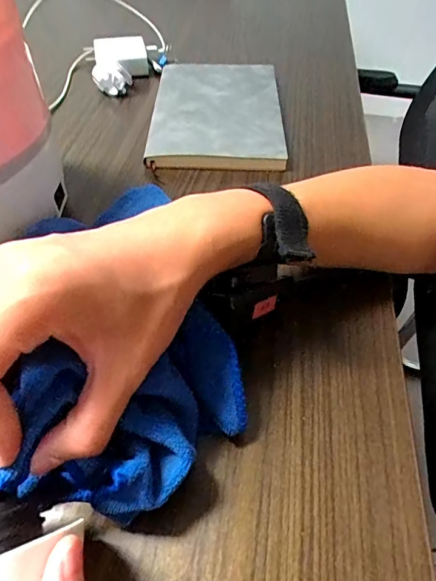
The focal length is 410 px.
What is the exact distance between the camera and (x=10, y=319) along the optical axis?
0.499 feet

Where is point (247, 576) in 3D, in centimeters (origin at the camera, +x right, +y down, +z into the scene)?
(1.5, 14.5, 20.9)

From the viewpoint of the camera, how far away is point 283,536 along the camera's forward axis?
0.22m

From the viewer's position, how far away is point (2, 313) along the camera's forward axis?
15.2 centimetres

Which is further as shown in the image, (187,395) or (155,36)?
(155,36)

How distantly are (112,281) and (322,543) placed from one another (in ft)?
0.58

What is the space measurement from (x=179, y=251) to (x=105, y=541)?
157mm

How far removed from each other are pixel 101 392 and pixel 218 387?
80 millimetres

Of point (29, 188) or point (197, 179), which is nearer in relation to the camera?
point (29, 188)

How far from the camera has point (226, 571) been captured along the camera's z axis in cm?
21.0

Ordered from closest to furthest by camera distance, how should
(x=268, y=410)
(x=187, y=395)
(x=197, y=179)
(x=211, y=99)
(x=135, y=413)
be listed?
1. (x=135, y=413)
2. (x=187, y=395)
3. (x=268, y=410)
4. (x=197, y=179)
5. (x=211, y=99)

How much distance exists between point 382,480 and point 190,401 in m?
0.12

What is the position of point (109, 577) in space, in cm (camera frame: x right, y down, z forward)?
(-5.5, 14.6, 21.0)

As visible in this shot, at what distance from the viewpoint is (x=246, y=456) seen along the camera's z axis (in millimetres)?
247

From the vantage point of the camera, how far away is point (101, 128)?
475 mm

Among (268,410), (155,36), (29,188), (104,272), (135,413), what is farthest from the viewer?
(155,36)

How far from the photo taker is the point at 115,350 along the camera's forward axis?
0.604 ft

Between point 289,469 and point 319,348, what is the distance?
0.09 metres

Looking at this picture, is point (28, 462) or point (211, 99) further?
point (211, 99)

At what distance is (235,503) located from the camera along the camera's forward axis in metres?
0.23

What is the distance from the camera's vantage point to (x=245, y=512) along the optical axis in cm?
22.7

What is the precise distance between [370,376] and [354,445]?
51mm

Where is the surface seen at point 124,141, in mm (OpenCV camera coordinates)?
(-103, -165, 456)
